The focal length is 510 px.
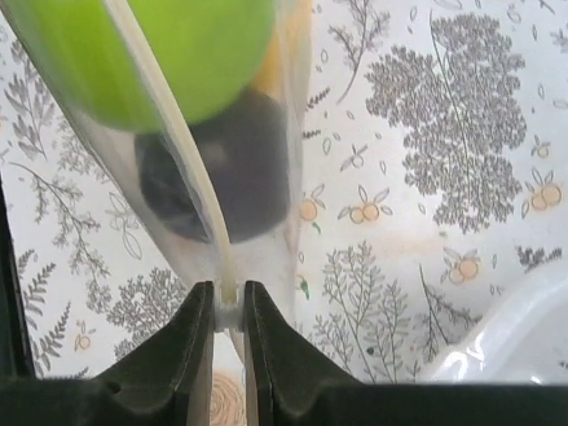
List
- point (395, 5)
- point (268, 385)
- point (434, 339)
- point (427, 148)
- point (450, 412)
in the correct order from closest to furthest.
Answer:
point (450, 412), point (268, 385), point (434, 339), point (427, 148), point (395, 5)

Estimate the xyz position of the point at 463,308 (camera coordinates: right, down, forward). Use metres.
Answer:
(0.096, 0.052, 0.282)

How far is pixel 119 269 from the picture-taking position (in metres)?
0.314

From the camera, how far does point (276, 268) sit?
0.282 m

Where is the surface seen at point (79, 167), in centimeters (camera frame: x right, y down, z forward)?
(-13.9, -3.1, 33.4)

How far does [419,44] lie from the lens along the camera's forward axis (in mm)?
319

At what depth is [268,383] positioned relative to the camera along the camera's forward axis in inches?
2.99

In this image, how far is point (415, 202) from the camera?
0.298 m

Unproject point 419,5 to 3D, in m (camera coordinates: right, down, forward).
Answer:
(0.083, -0.127, 0.325)

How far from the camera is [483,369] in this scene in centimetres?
17.7

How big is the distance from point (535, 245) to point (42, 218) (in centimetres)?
30.2

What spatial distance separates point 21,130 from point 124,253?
125mm

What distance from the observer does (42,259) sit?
32.4 centimetres

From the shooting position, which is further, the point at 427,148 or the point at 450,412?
the point at 427,148

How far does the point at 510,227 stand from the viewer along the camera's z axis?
0.946 feet

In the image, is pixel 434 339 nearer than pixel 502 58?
Yes

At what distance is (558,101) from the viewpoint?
300mm

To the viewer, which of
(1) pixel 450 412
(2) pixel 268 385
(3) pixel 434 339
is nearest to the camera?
(1) pixel 450 412

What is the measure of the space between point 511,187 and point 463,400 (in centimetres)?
28.4

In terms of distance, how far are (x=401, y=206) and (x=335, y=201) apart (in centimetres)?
3.7

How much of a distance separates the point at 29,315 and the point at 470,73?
0.313 m

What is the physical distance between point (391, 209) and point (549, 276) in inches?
4.89

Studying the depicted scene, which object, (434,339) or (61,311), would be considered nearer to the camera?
(434,339)
